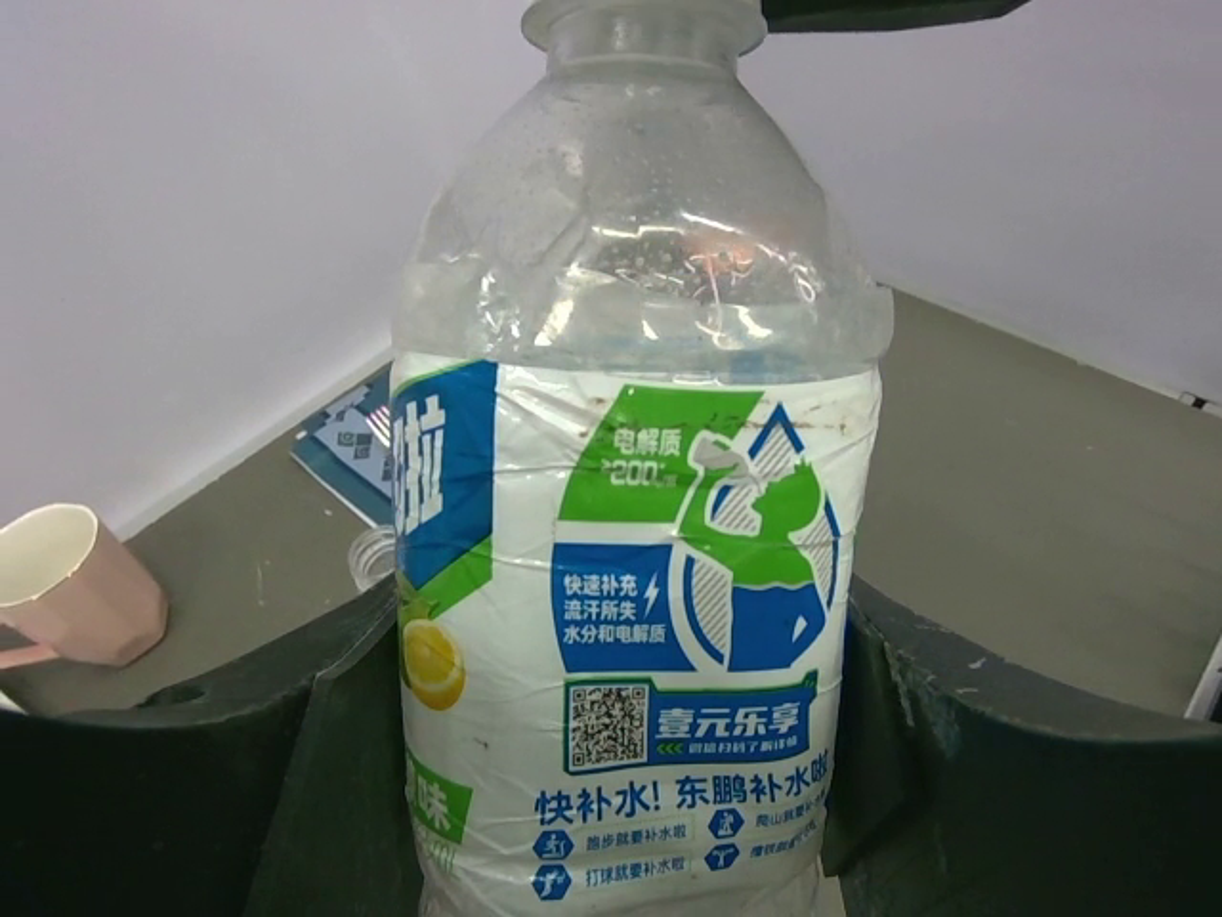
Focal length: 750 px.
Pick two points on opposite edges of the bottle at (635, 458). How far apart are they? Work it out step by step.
True size ≈ 5.3 cm
Opposite edges: (394, 458), (867, 458)
Apparent size = 867 - 394 = 473 px
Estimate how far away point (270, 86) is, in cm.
59.5
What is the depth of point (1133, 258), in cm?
64.6
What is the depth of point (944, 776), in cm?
7.1
